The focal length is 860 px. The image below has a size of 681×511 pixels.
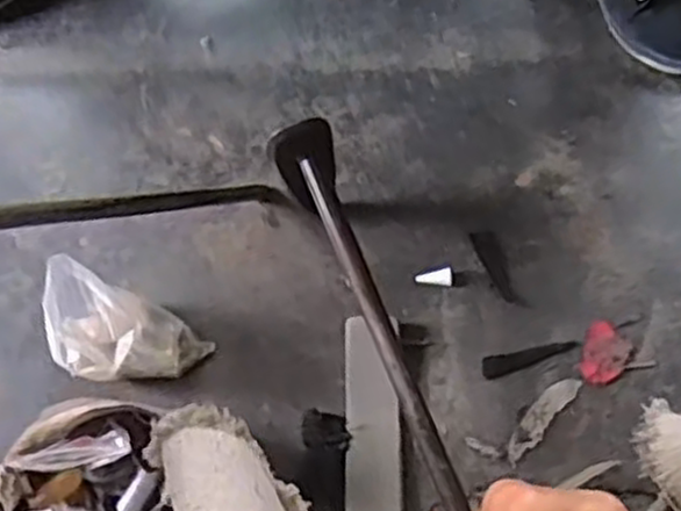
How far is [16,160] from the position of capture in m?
0.871

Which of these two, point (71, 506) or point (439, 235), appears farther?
point (439, 235)

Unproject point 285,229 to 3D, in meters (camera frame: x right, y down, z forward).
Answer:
(-0.047, -0.023, 0.816)

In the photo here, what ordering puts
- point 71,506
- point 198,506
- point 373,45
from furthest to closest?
1. point 373,45
2. point 71,506
3. point 198,506

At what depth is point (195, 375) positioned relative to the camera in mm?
769

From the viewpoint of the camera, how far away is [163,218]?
0.830 meters

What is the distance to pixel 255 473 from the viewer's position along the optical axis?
0.354 meters

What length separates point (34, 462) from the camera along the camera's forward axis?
2.125 feet

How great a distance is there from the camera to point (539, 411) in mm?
719

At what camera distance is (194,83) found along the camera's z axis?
2.889ft

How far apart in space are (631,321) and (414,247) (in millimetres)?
206

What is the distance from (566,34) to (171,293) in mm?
459

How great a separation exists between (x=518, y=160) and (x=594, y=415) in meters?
0.253

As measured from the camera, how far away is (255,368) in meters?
0.765

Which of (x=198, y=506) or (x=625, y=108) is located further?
(x=625, y=108)

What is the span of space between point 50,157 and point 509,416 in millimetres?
493

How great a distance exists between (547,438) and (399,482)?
132 millimetres

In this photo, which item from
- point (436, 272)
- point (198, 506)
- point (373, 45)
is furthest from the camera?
point (373, 45)

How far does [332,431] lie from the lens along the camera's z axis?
2.385 feet

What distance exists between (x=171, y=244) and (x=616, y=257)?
0.405m

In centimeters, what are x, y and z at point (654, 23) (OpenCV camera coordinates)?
(29.6, -21.9, 78.6)

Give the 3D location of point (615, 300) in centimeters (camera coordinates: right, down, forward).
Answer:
(24.7, 4.0, 74.7)

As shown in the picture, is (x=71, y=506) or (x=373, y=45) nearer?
(x=71, y=506)
